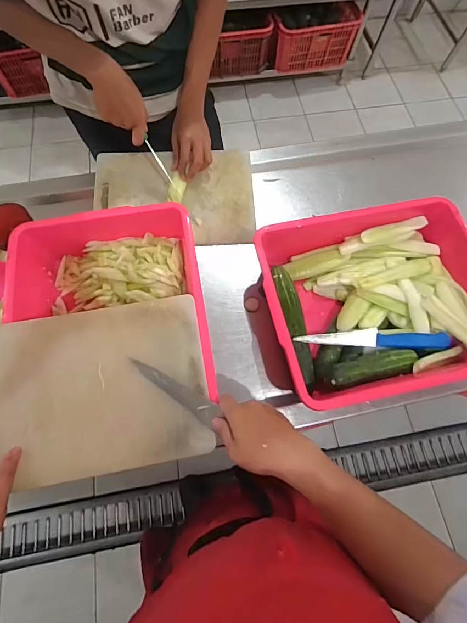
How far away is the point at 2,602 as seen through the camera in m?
1.294

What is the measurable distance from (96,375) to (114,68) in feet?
1.690

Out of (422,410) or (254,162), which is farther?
(422,410)

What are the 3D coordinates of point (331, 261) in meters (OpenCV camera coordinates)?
(0.195, -0.108, 0.706)

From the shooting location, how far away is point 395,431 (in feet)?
4.969

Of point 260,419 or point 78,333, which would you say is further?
point 78,333

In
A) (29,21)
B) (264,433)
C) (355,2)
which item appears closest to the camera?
(264,433)

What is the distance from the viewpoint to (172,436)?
53.3 cm

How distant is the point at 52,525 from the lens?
1.407 metres

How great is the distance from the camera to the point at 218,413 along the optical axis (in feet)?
1.768

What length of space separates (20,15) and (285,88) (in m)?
1.752

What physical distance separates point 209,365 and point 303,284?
281mm

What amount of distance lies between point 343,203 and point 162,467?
3.808 feet

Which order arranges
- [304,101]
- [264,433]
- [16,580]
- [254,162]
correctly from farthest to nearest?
[304,101] > [16,580] > [254,162] > [264,433]

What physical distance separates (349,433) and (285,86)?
6.084 ft

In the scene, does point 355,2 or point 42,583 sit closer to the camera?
point 42,583

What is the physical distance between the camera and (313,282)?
2.391 feet

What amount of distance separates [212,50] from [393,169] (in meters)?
0.509

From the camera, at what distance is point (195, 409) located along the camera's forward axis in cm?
54.0

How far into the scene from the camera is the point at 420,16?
2.001m

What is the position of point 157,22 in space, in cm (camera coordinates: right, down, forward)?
(-14.5, -55.4, 59.4)

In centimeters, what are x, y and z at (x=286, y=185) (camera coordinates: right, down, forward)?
(12.3, -30.1, 79.8)

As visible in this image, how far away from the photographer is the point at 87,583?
4.379 ft
